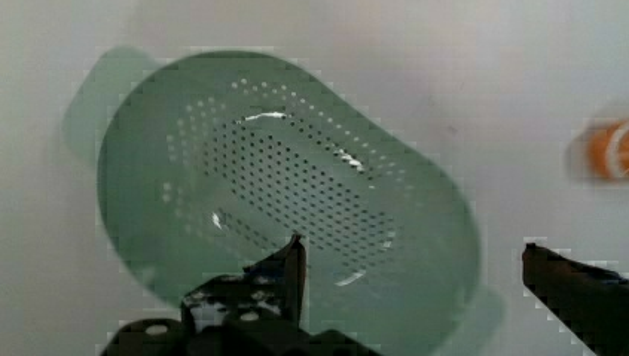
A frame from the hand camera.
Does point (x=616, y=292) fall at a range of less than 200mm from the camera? Yep
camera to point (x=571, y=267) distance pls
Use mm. 141mm
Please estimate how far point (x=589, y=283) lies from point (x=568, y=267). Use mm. 13mm
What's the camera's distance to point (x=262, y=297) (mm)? 113mm
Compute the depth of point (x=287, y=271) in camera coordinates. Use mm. 129mm
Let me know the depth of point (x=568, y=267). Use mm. 142mm
